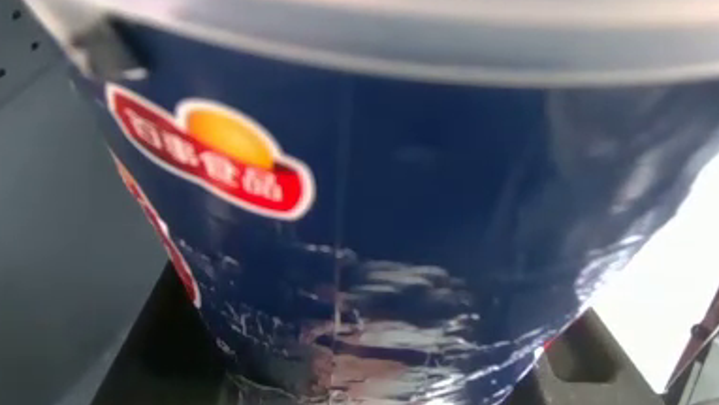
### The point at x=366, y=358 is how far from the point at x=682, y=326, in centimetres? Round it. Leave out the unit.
47

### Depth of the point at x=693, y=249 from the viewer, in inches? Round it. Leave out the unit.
19

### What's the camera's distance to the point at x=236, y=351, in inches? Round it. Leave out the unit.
3

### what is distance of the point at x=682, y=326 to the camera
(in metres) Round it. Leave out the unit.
0.47

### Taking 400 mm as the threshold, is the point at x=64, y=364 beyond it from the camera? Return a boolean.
false

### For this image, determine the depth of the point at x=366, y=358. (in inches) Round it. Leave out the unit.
3

